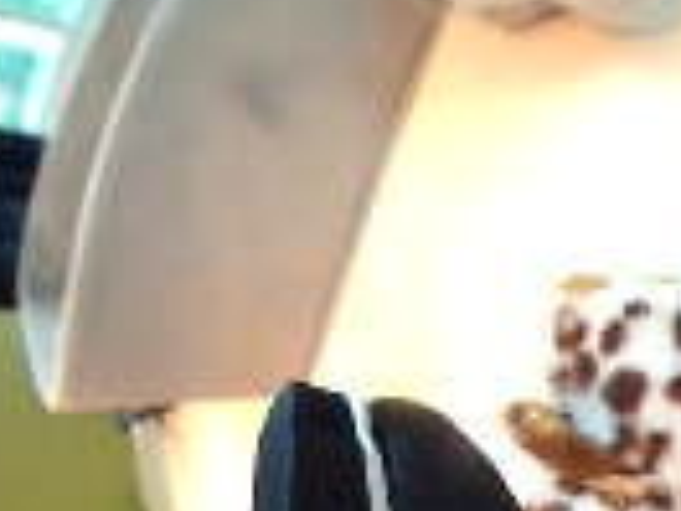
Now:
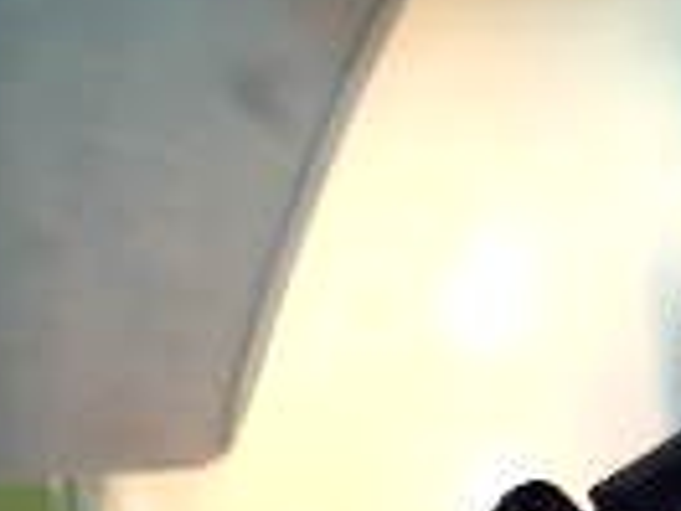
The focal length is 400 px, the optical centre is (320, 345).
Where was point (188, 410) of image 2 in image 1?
[281, 346]
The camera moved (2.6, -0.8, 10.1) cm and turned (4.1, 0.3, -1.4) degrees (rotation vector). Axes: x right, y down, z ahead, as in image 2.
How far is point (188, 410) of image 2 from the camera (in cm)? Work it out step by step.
In image 1: (281, 346)
Lens distortion: small
Without the rotation = (281, 346) rotated by (-4.1, -0.3, 1.4) degrees = (278, 374)
Disparity in x = 278 - 188 = 90 px
Pixels from centre = 278 - 320 = -42 px
Depth = (focal length * move right - pixels from centre * move ahead) / disparity = (400 * 2.6 - (-42) * 10.1) / 90 = (1040 - (-424.2)) / 90 = 1464.2 / 90 = 16.3 cm
